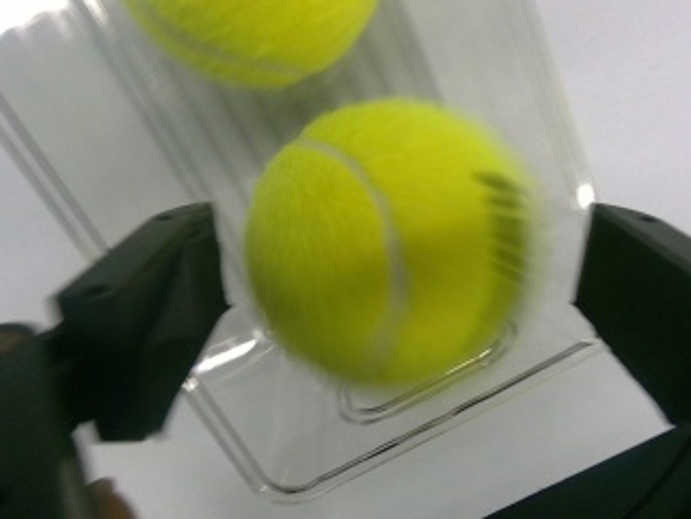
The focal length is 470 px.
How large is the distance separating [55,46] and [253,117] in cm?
6.2

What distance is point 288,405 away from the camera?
19.2 centimetres

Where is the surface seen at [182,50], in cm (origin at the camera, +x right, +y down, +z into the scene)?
(-3.7, -4.8, 10.9)

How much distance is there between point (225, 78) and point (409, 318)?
74 millimetres

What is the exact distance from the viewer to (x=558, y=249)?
18.3cm

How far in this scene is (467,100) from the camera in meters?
0.164

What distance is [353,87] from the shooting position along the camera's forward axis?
160 millimetres

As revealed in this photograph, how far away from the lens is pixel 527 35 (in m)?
0.160

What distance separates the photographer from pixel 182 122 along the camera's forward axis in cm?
16.0

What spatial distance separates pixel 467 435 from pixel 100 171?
17.8 cm

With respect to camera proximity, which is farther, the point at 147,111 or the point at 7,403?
the point at 147,111

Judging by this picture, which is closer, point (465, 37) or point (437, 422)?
point (465, 37)

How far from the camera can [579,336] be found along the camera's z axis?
7.66 inches

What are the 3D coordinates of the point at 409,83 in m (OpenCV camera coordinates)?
(0.022, -0.061, 0.161)

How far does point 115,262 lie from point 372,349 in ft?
0.165

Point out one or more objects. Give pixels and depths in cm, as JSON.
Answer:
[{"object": "bin", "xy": [279, 455], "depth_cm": 19.9}]

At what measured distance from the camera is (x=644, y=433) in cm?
21.2

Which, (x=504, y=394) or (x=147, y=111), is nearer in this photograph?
(x=147, y=111)
